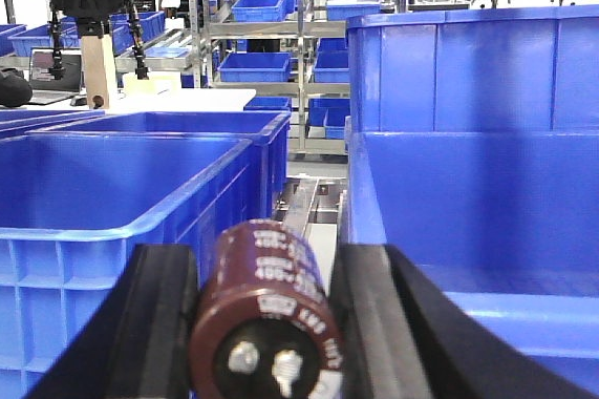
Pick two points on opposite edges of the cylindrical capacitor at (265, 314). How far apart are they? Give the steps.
True size ≈ 2.5 cm
Endpoints: (195, 314), (332, 314)
Apparent size = 332 − 195 = 137 px
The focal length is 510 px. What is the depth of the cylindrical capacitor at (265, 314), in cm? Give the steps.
Distance = focal length × true size ÷ apparent size = 510 × 2.5 ÷ 137 = 9.3 cm
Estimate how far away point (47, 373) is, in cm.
7.8
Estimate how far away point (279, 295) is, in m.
0.096
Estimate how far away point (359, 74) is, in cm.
63.8
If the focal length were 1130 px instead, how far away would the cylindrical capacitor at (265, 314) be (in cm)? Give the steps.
Distance = focal length × true size ÷ apparent size = 1130 × 2.5 ÷ 137 = 20.6 cm
